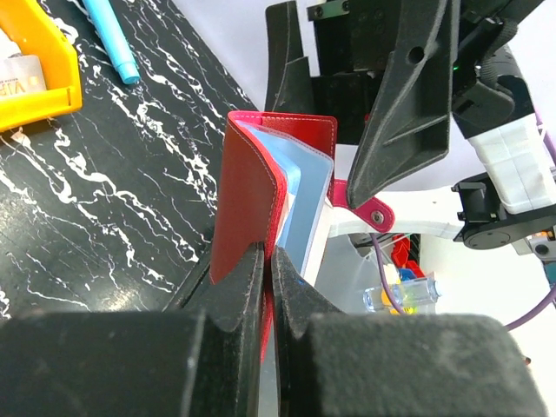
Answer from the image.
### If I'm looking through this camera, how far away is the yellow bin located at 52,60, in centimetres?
around 37.5 cm

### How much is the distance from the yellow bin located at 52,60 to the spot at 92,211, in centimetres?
around 17.4 cm

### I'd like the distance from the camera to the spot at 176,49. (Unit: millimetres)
around 610 mm

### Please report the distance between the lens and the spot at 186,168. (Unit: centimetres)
around 53.6 cm

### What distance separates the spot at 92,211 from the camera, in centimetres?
around 40.6 cm

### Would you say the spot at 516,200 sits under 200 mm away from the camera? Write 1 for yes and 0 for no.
0

